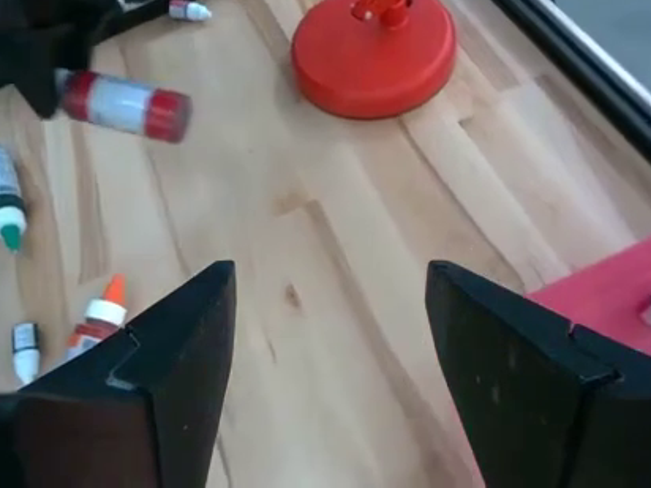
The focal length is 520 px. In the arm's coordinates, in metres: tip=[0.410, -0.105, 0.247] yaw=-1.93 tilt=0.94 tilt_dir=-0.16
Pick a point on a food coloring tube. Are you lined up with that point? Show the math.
Food coloring tube: at (127, 106)
Going straight down, the gripper lands at: (415, 439)
Gap right in the picture ≈ -0.152 m
Gap up in the picture ≈ 0.183 m
Picture right, in the arm's axes = (cos(yaw), sin(yaw)) = (cos(-1.93), sin(-1.93)) = (-0.352, -0.936)
Picture up, in the arm's axes = (-sin(yaw), cos(yaw)) = (0.936, -0.352)
Move = gap right · picture right + gap up · picture up = -0.152 · (-0.352, -0.936) + 0.183 · (0.936, -0.352) = (0.225, 0.078) m
Goal = tip + move = (0.410, -0.105) + (0.225, 0.078) = (0.635, -0.027) m
Distance to move = √(0.225² + 0.078²) = 0.238 m
Lined up (within 0.02 m)? 0.238 ≥ 0.02, so no
